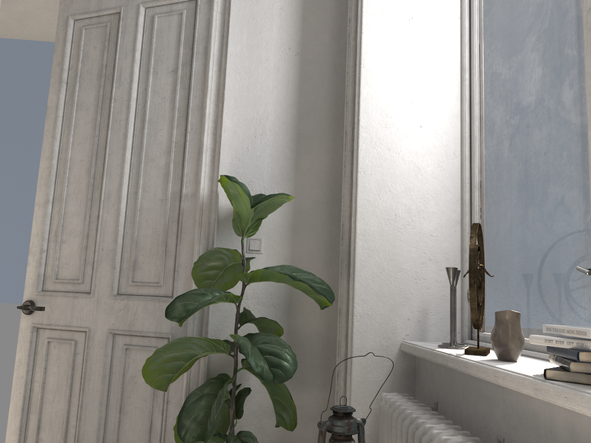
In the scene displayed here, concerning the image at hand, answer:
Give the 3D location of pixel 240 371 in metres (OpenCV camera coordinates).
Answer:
(-0.26, 0.68, 2.41)

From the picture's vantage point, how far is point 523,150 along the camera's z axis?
1.81 metres

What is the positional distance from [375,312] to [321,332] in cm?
42

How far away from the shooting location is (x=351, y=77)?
2.36 m

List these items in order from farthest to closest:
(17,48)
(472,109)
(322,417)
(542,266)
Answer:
(17,48), (322,417), (472,109), (542,266)

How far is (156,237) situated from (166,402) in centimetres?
80

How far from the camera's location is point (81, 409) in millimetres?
2550

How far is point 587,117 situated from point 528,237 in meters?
0.47

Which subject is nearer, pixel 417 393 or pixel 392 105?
pixel 417 393

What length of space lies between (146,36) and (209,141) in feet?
2.55

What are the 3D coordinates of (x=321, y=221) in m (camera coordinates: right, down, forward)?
(0.13, -0.02, 2.54)

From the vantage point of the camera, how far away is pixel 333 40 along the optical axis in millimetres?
2684

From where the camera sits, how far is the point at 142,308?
2527 millimetres

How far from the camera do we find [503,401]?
4.49ft

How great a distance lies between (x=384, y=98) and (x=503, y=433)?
1.45 meters

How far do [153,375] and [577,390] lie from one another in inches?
66.9

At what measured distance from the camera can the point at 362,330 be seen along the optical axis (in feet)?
6.93

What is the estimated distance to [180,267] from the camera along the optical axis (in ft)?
8.18

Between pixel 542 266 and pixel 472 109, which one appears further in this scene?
pixel 472 109

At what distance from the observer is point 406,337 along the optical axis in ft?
6.96

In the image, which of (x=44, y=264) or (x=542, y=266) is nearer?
(x=542, y=266)

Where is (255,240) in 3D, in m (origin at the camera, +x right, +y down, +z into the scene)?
(-0.19, 0.07, 2.50)

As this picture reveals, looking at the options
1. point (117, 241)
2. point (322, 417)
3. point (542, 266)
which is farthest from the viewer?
point (117, 241)
